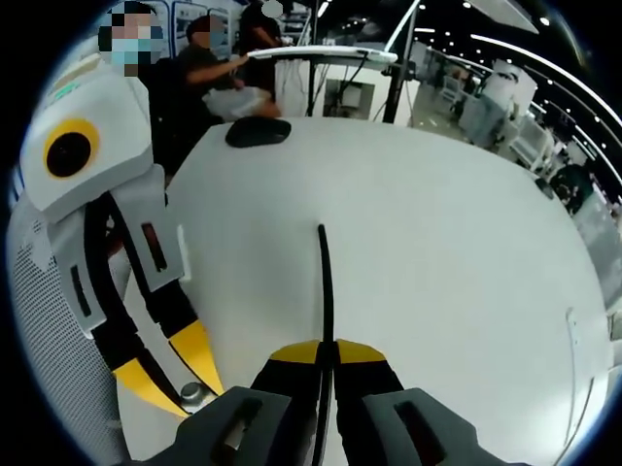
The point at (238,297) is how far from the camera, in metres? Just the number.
0.141

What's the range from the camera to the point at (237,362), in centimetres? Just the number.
11.3

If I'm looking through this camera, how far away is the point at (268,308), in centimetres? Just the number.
13.9

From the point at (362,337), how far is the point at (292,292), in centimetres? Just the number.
6.1

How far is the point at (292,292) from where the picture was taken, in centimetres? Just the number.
14.7

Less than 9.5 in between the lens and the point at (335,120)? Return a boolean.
False

